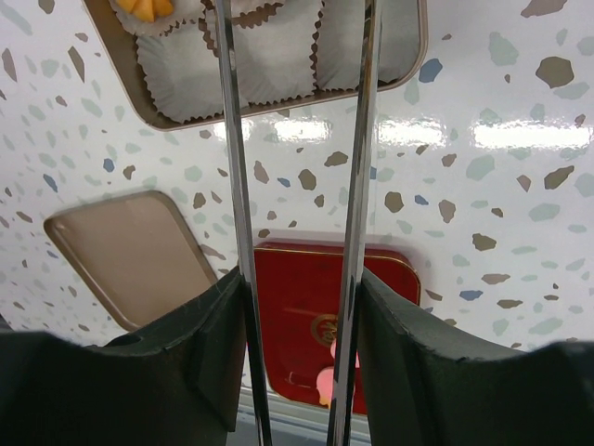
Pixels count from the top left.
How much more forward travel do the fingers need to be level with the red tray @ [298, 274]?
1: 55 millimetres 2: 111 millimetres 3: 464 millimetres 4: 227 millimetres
2
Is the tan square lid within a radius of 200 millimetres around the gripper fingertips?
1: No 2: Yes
1
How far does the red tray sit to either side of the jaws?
5 millimetres left
